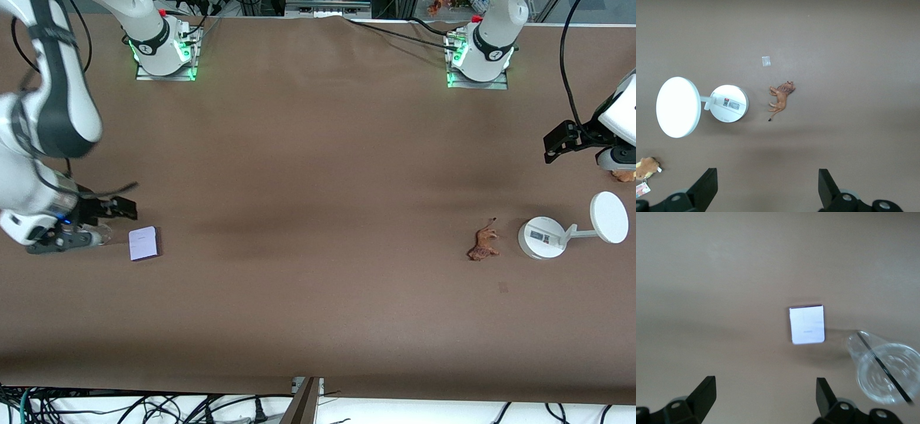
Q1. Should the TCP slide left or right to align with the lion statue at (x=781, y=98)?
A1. right

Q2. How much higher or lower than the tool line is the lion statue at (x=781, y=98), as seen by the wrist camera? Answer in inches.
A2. 2.3 up

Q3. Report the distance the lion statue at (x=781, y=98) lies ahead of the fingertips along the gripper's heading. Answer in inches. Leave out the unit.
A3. 15.0

